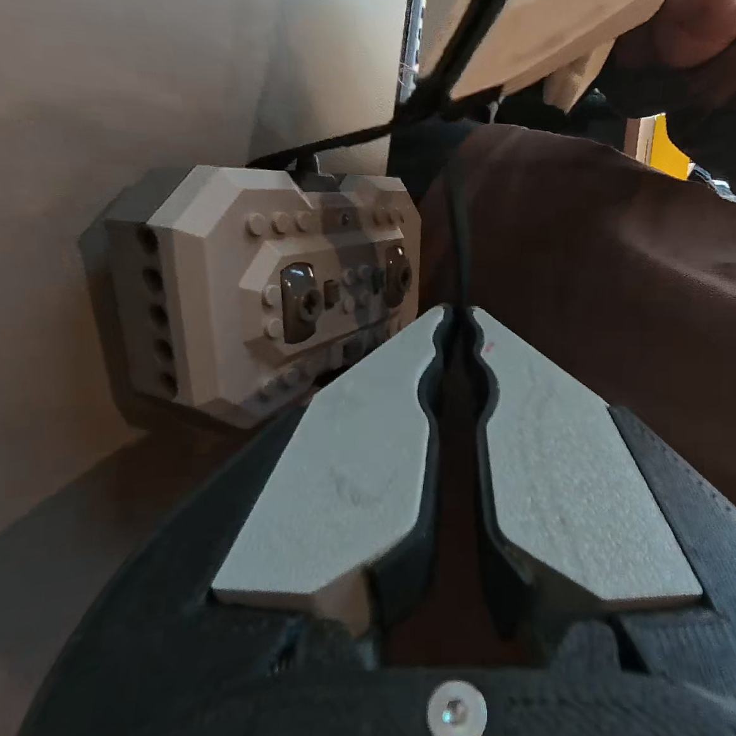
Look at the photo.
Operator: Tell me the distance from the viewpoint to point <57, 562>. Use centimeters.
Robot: 14.0cm
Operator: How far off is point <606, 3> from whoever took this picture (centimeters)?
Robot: 10.7cm
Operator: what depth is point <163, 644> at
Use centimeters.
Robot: 6.5cm
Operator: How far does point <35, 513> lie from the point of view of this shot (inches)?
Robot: 5.3in
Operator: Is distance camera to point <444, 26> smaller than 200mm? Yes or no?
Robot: Yes
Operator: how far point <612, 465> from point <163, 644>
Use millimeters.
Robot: 66mm
